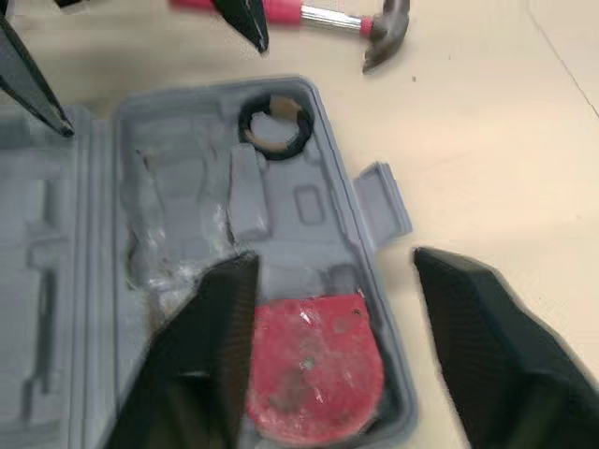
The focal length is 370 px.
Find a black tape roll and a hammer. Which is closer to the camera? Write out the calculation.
Black tape roll: at (277, 107), depth ~ 22.2 cm
Hammer: at (386, 28), depth ~ 25.9 cm
Comparison: 22.2 < 25.9
Closer: black tape roll
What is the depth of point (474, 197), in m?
0.22
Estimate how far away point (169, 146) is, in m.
0.21
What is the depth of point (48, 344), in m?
0.16
